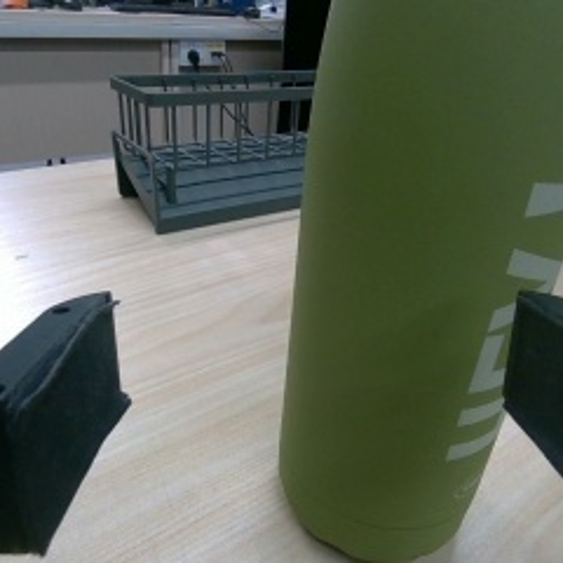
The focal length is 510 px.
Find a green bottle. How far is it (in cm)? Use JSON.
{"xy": [470, 87], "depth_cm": 9.4}
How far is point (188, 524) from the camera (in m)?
0.176
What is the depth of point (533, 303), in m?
0.097
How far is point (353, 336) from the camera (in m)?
0.125
